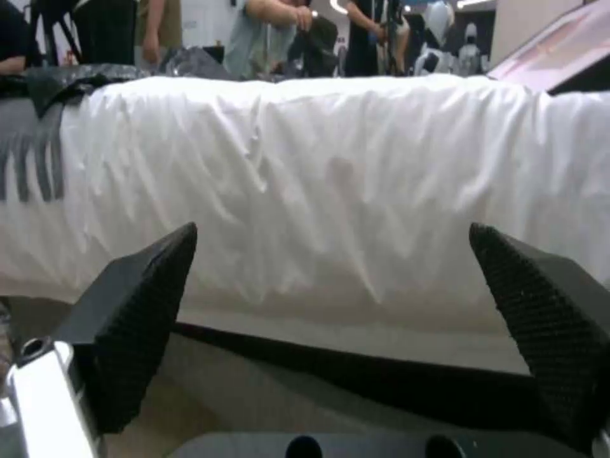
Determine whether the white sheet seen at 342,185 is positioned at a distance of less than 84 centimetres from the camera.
yes
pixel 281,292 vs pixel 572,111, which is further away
pixel 281,292
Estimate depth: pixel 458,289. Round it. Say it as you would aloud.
thirty-two centimetres
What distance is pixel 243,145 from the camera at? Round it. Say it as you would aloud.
forty-three centimetres
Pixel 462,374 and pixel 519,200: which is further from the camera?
pixel 462,374
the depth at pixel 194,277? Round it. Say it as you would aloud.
forty-seven centimetres
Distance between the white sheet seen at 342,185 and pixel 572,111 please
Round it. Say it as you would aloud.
twenty-three centimetres
